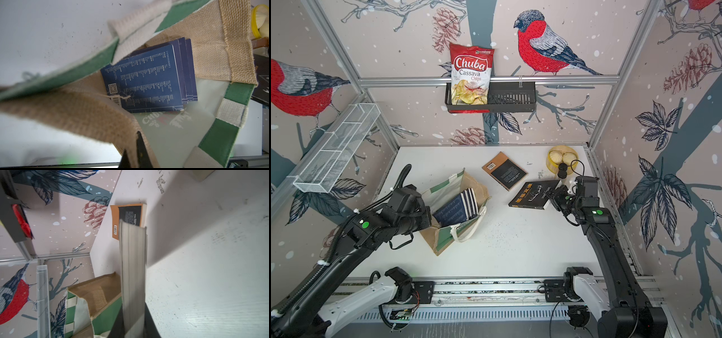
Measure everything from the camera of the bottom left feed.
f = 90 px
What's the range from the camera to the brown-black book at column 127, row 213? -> About 37.2 cm.
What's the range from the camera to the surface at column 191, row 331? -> About 23.9 cm.
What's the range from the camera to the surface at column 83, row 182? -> About 44.5 cm.
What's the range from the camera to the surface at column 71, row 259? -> About 86.5 cm.
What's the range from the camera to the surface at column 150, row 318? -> About 7.2 cm.
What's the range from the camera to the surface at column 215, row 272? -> About 19.2 cm.
